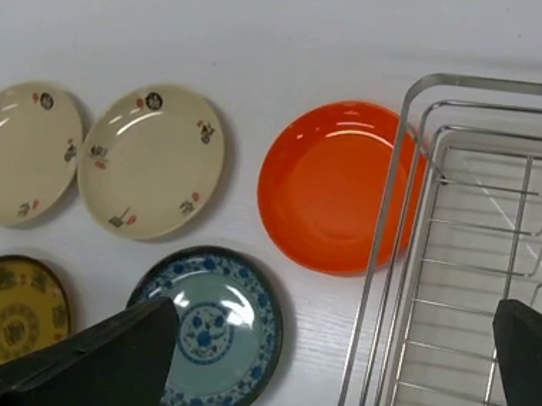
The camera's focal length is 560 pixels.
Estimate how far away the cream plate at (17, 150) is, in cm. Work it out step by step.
Actual span ≈ 15.3 cm
Edges: (2, 226), (31, 83)
Span in pixels = sqrt((31 - 2)^2 + (226 - 83)^2) = 146 px
Depth = focal length * actual span / span in pixels = 560 * 15.3 / 146 = 58.7 cm
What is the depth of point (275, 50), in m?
0.535
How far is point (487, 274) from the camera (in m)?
0.423
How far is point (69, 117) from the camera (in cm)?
56.8
